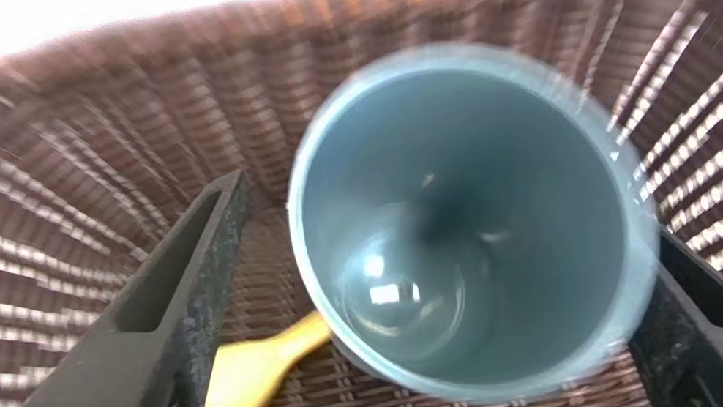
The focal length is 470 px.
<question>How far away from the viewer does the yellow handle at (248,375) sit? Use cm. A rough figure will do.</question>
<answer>around 18 centimetres</answer>
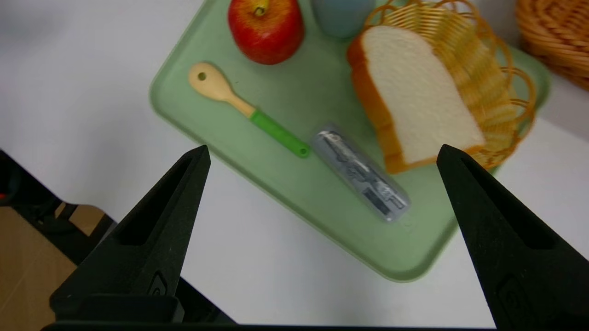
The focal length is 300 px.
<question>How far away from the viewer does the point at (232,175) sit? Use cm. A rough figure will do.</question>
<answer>around 35 centimetres</answer>
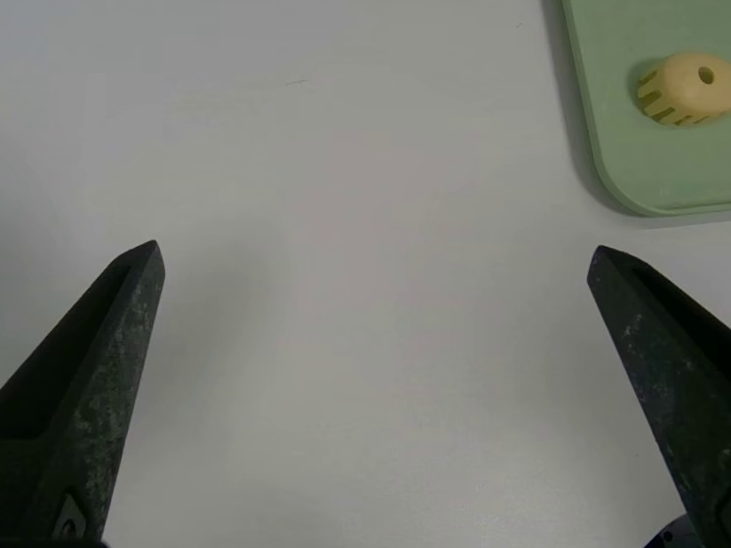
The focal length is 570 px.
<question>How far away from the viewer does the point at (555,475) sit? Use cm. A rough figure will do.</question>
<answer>around 27 centimetres</answer>
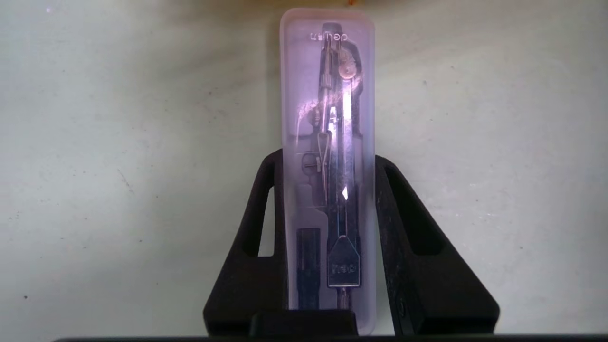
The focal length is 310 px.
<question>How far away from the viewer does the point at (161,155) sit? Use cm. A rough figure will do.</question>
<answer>around 14 centimetres</answer>
